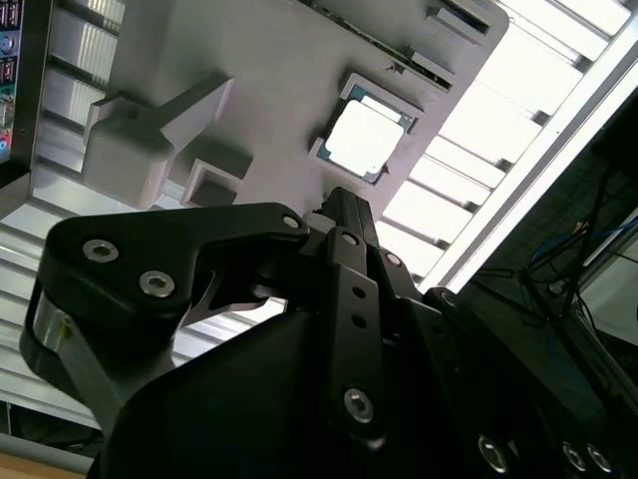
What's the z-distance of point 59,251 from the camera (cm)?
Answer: 7 centimeters.
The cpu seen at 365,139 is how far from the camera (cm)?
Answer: 27 centimeters.
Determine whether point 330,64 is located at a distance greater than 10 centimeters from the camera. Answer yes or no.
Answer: Yes.
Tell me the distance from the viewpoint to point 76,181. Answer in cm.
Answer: 31 centimeters.
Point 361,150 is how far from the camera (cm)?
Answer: 27 centimeters.
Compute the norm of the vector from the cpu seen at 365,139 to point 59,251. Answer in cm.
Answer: 22 centimeters.
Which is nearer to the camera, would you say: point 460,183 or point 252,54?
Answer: Point 252,54.
